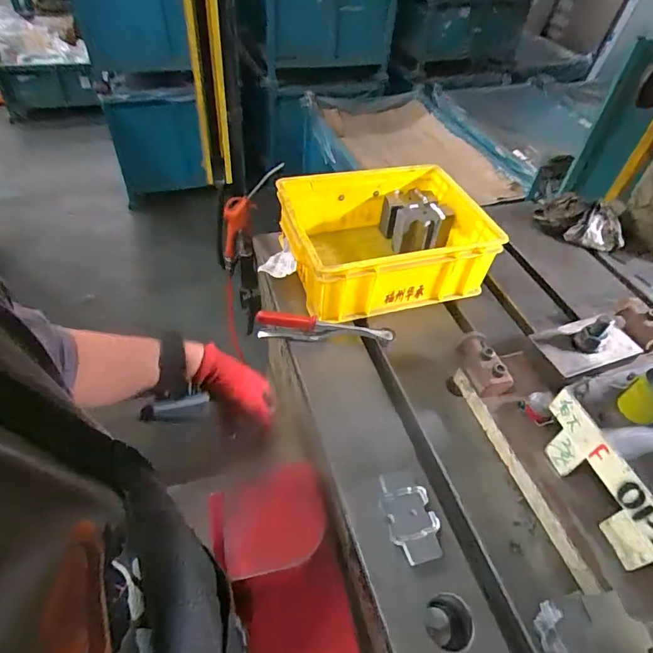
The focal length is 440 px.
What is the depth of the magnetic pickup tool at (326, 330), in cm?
67.7
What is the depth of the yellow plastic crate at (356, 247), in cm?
79.3
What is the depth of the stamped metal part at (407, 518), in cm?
51.3
